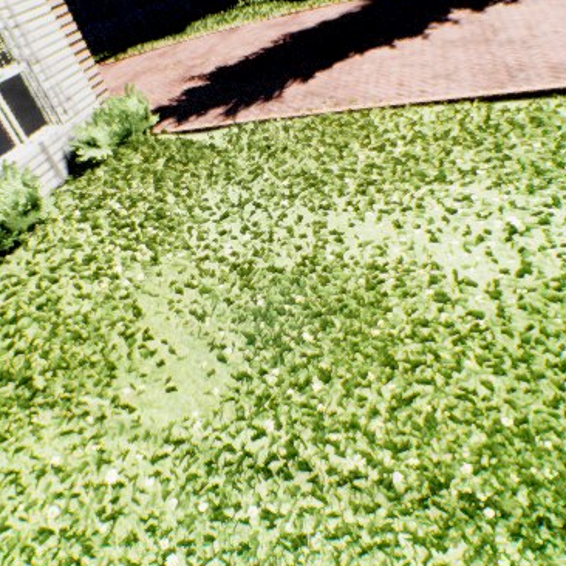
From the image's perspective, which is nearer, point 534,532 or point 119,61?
point 534,532

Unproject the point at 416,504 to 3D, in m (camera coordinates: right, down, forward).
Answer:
(0.88, 1.46, 3.74)

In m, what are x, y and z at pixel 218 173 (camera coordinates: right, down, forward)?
(-1.09, -1.85, 8.03)

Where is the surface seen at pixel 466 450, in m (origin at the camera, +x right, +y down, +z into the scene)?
(1.30, 1.17, 3.96)

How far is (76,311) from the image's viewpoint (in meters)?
5.58

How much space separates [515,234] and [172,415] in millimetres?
4133

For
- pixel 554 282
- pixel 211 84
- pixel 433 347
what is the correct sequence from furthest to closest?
pixel 211 84, pixel 554 282, pixel 433 347

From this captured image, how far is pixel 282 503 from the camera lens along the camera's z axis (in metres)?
3.96

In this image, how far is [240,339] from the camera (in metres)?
5.16

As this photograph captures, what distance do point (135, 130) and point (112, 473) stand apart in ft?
24.5

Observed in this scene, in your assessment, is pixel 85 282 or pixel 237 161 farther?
pixel 237 161

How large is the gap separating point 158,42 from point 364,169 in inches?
672

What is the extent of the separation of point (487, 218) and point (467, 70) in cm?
520

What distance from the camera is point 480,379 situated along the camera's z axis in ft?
14.3

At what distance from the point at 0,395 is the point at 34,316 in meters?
1.05

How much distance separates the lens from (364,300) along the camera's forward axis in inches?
209

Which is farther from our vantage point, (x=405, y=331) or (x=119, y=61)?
(x=119, y=61)

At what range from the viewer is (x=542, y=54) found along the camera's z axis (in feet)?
31.3

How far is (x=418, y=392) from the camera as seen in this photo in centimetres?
440

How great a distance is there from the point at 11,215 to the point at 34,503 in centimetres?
435

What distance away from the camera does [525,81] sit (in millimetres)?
8786

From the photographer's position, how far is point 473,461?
3.88 meters

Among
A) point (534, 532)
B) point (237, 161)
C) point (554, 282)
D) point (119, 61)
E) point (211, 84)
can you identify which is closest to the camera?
point (534, 532)
